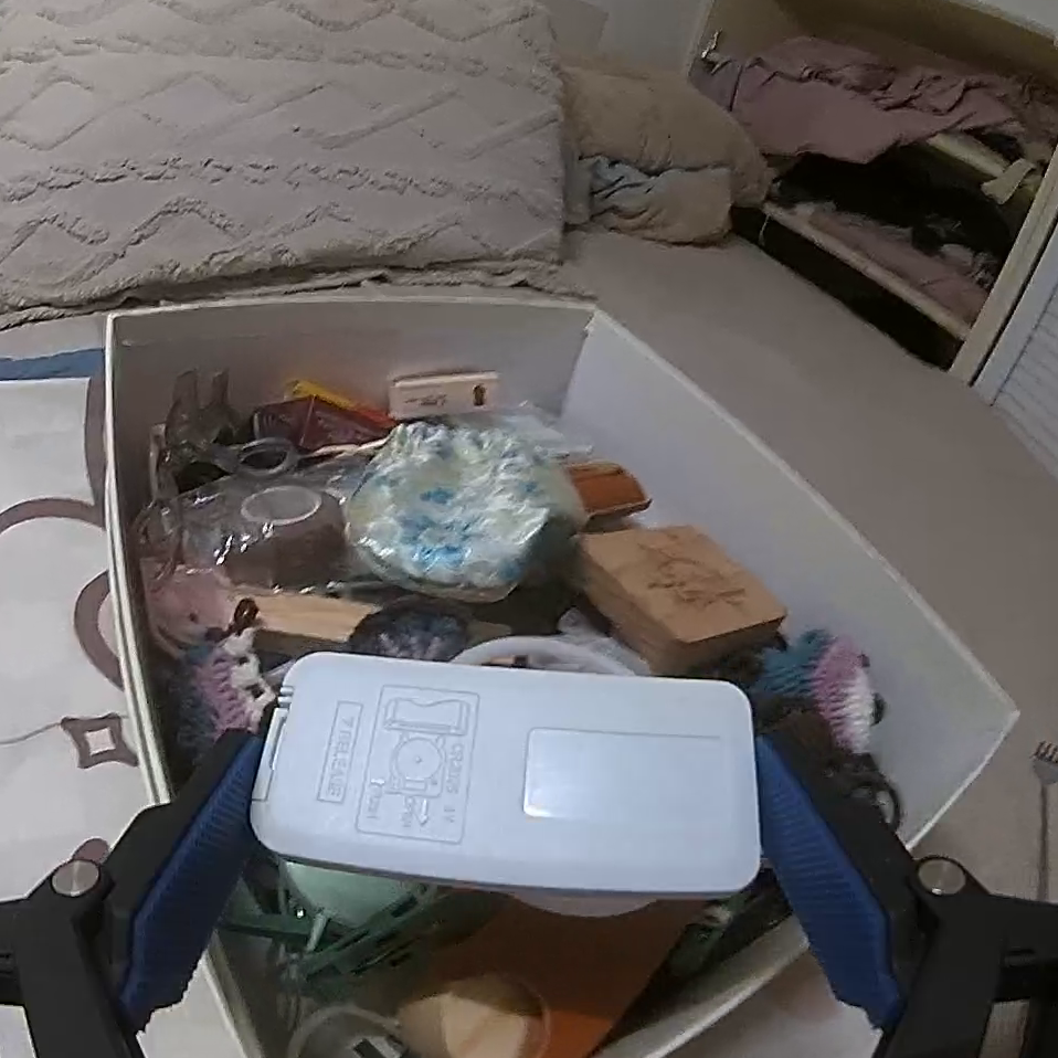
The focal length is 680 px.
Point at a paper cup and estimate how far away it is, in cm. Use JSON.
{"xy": [476, 1025], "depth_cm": 13.0}
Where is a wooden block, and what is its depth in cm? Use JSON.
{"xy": [686, 594], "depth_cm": 24.4}
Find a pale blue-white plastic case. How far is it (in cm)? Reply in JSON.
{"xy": [509, 782], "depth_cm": 9.9}
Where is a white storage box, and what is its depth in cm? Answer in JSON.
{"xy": [785, 506], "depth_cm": 27.9}
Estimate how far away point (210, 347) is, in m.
0.276
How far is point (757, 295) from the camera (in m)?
0.882
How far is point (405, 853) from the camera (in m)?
0.093
